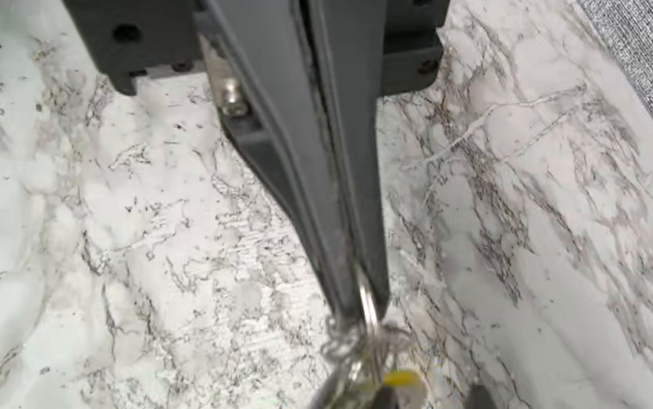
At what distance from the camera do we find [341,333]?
0.361 feet

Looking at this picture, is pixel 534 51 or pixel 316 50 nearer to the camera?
pixel 316 50

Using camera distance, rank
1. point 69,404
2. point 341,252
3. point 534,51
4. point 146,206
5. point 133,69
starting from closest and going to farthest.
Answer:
point 341,252, point 133,69, point 69,404, point 146,206, point 534,51

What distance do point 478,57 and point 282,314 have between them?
35.9 cm

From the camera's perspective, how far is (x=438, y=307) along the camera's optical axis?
42.9 centimetres

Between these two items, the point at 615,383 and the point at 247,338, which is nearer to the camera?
the point at 247,338

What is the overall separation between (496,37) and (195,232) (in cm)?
41.3

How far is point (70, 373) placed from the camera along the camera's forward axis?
1.205 feet

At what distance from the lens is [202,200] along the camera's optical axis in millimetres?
432

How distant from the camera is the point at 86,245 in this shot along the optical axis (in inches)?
15.84

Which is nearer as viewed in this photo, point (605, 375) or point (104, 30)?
point (104, 30)

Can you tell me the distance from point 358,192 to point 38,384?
1.055 feet

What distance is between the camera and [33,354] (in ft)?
1.208

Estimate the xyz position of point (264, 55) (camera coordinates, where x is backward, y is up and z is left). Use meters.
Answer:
(-0.107, 0.029, 0.012)

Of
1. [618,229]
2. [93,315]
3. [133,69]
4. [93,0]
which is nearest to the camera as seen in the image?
[93,0]

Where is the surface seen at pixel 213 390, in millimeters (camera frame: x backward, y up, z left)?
(-376, -108, 67)

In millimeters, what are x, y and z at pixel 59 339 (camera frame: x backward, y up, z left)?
(-375, -73, 157)

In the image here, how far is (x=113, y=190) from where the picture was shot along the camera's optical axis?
422 millimetres

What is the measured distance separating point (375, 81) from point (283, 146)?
23mm

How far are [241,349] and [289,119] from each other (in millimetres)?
306

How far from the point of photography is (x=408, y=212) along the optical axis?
46.3 centimetres

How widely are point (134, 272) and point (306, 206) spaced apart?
1.052ft

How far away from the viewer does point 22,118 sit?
43.5 centimetres
